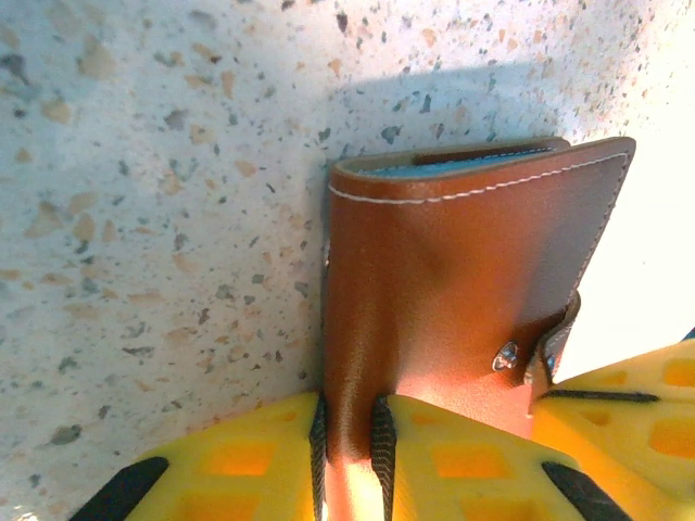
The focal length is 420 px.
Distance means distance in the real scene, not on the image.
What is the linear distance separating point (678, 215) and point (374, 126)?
23.1 cm

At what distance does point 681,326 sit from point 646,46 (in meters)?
0.364

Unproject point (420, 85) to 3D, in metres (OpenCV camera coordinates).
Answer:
(0.013, -0.032, 0.077)

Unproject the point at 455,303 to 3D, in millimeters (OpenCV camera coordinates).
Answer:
(21, 8, 82)

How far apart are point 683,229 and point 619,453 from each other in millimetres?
238

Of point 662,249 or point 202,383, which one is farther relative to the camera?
point 662,249

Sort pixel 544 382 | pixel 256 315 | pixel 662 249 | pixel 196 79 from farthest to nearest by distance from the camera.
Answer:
pixel 662 249, pixel 544 382, pixel 256 315, pixel 196 79

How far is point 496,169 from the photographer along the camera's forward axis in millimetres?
71

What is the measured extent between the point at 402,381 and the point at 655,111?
143 millimetres

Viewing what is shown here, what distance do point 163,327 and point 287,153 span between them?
0.033 meters

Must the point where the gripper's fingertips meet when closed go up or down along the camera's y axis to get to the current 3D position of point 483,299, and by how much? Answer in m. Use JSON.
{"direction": "up", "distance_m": 0.026}

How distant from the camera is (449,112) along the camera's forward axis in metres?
0.085

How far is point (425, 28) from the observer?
73mm

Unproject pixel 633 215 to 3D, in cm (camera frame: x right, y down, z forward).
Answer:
(12.4, -1.9, 18.1)

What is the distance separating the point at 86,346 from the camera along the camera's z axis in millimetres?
58

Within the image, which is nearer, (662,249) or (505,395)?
(505,395)

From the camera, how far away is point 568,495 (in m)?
0.053

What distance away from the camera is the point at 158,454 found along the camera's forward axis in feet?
0.208

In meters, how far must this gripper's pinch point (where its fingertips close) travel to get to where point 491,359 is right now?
0.036

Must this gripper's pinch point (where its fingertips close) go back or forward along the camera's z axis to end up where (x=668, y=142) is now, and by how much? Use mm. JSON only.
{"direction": "forward", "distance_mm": 79}

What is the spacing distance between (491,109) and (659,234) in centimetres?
18.2

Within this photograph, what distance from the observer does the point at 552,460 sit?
0.201ft

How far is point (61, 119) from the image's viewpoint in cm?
4.7

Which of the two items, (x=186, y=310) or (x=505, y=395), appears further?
(x=505, y=395)

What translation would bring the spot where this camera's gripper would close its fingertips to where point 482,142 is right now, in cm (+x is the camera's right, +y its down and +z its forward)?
(2.9, -6.1, 0.2)

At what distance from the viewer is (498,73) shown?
0.293 feet

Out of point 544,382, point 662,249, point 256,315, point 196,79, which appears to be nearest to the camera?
point 196,79
